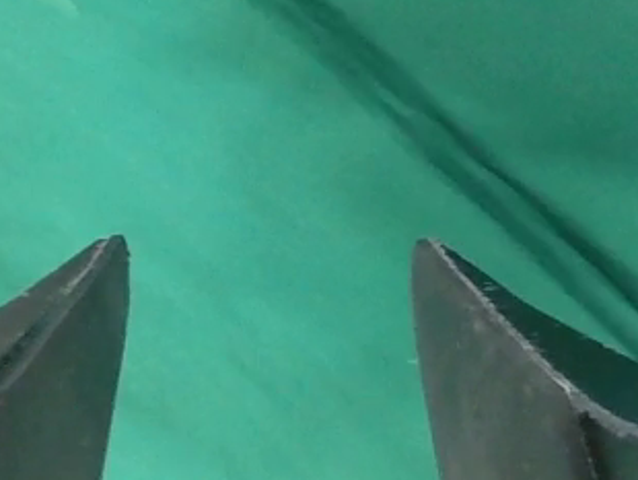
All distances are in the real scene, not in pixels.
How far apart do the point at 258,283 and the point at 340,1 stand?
0.085m

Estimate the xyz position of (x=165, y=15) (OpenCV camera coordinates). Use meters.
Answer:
(-0.038, -0.055, 0.193)

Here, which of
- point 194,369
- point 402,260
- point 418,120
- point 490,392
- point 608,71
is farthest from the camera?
point 194,369

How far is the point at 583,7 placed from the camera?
156 millimetres

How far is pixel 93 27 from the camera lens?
20.3 cm

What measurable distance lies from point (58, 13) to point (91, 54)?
0.045 feet

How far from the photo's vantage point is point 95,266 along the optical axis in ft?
0.406

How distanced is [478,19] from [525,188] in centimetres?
3.9

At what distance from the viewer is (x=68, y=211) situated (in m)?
0.241

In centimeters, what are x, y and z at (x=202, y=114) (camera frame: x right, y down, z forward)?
(-3.0, -3.2, 20.4)

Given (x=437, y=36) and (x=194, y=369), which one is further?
(x=194, y=369)

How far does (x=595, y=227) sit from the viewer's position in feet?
0.589

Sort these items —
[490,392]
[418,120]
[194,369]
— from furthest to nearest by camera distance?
1. [194,369]
2. [418,120]
3. [490,392]

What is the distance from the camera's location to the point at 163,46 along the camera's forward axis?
0.197 m

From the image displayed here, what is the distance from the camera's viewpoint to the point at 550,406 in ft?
0.258

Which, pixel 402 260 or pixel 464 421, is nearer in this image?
pixel 464 421

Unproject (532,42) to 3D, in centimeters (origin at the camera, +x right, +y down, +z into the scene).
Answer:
(4.3, -4.0, 16.3)

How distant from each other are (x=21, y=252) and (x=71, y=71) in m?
0.074

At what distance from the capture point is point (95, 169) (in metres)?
0.228

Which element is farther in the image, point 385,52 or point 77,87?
point 77,87

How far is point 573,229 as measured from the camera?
0.182 m

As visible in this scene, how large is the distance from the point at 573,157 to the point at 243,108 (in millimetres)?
78

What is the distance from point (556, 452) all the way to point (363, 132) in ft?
0.396
